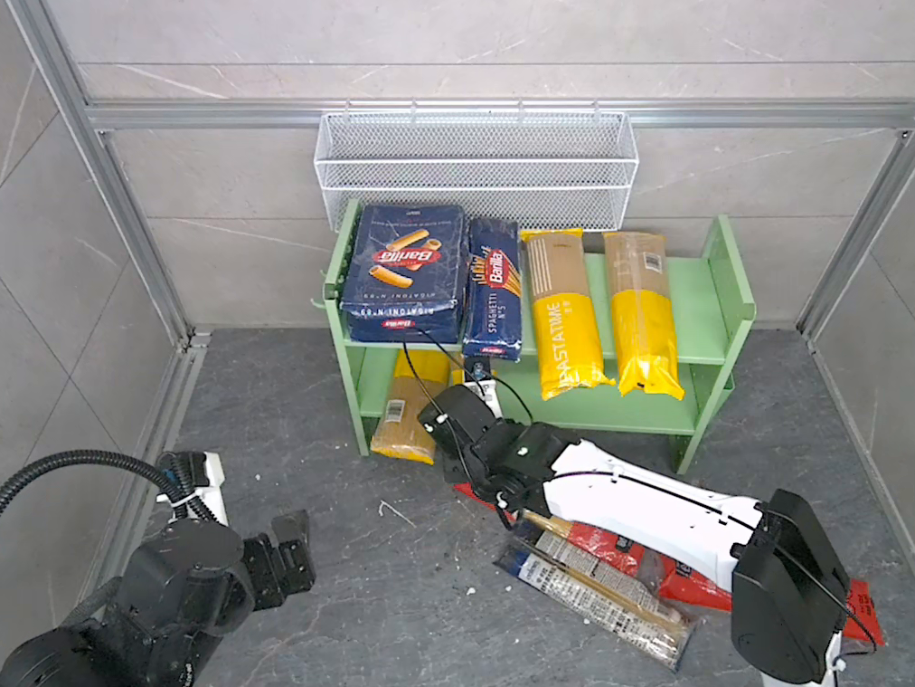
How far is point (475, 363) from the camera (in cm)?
76.3
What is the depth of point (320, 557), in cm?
94.3
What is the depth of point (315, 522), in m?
0.97
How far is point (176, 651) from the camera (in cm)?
44.5
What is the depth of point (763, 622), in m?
0.49
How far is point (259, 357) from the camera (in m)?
1.19
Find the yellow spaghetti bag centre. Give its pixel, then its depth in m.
(646, 339), 0.800 m
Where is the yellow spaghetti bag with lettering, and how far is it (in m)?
(570, 352), 0.787 m
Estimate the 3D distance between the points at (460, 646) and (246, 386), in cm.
58.2
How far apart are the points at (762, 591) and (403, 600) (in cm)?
54.7
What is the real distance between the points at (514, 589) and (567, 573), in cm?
7.9
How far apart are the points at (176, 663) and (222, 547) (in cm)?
8.6
